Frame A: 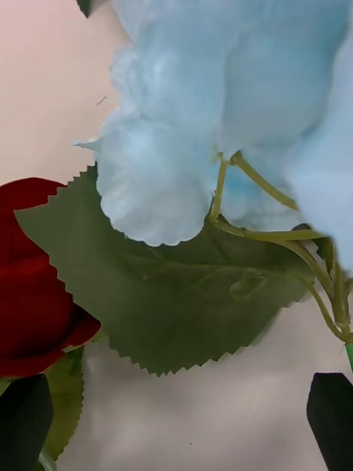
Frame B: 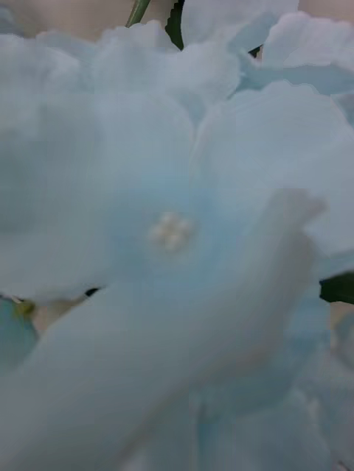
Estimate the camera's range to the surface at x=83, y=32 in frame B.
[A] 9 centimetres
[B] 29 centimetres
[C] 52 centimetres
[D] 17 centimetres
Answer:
D
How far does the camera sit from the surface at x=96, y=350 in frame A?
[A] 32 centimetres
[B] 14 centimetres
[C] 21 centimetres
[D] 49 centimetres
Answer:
B
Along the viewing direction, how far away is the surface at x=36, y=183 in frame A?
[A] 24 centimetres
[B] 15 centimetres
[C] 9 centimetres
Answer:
C
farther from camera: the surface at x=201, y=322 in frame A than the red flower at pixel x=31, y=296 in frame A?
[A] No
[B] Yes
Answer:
B
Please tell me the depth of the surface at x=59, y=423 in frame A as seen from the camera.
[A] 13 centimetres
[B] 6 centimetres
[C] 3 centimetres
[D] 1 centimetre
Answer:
A
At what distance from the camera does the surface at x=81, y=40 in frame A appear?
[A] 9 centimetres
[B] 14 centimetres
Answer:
B
